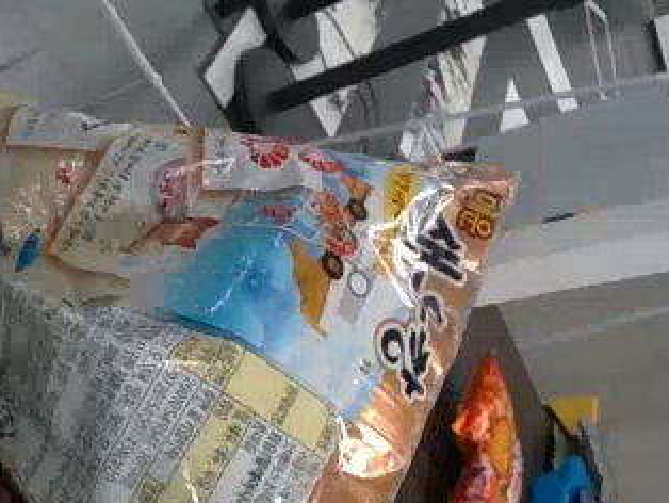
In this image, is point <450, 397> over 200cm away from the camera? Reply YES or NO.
NO
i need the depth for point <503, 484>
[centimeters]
Somewhere near 103.4cm.
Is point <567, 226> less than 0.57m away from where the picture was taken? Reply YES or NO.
YES
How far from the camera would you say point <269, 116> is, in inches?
Roughly 93.6in.
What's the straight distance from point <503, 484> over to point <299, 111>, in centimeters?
Estimated: 170.4cm.
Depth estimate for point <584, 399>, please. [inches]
Its depth is about 64.4in.
